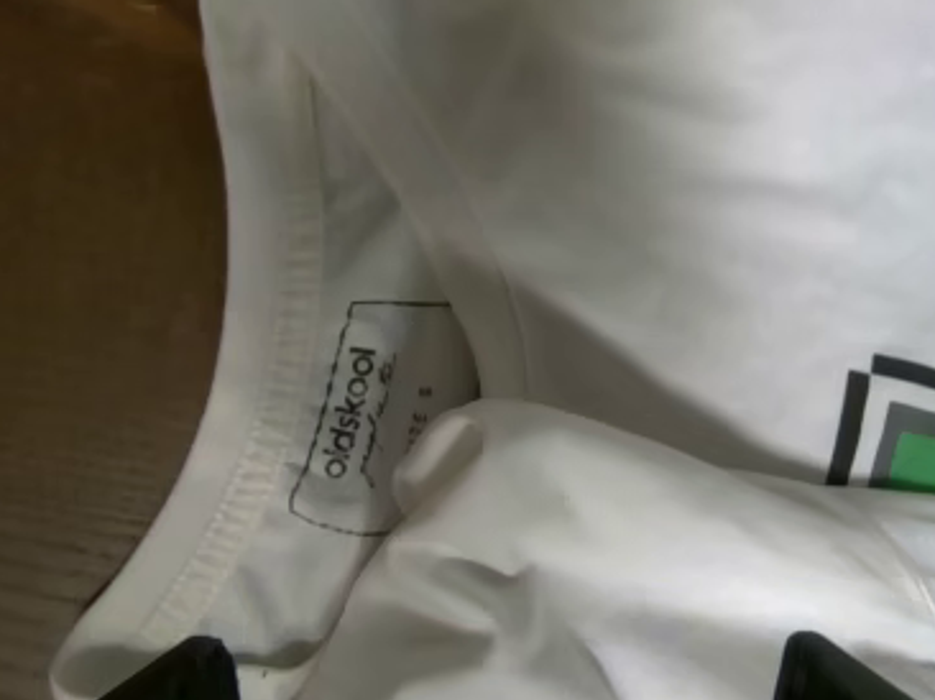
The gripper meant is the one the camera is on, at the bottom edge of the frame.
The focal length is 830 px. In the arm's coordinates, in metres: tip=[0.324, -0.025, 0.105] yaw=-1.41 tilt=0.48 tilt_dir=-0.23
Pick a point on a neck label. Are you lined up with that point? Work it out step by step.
Neck label: pixel (348, 410)
Where the gripper would land: (402, 531)
Offset right in the image ≈ -0.011 m
Offset up in the image ≈ 0.026 m
Image right, in the arm's axes = (cos(yaw), sin(yaw)) = (cos(-1.41), sin(-1.41)) = (0.160, -0.987)
Image up, in the arm's axes = (-sin(yaw), cos(yaw)) = (0.987, 0.160)
Move = offset right × image right + offset up × image up = -0.011 × (0.160, -0.987) + 0.026 × (0.987, 0.160) = (0.024, 0.015) m
Target = tip + move = (0.324, -0.025) + (0.024, 0.015) = (0.348, -0.010) m
Distance to move = √(0.024² + 0.015²) = 0.028 m
Lined up (within 0.02 m)? 0.028 ≥ 0.02, so no
